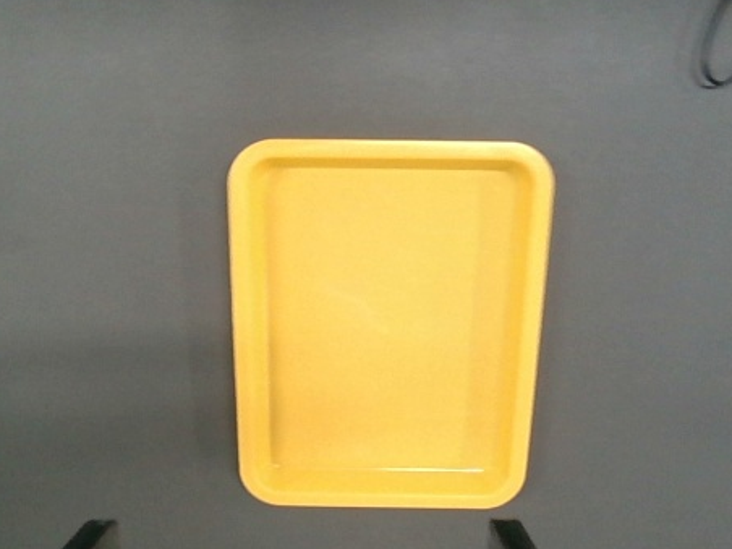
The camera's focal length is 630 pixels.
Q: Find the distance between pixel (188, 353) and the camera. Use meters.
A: Depth: 0.574 m.
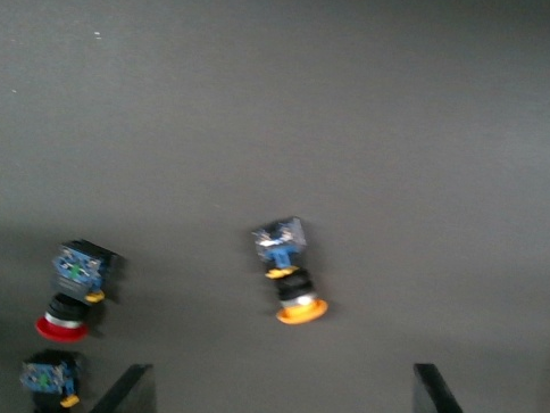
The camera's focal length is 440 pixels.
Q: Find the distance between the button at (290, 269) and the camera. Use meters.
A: Depth: 0.329 m.
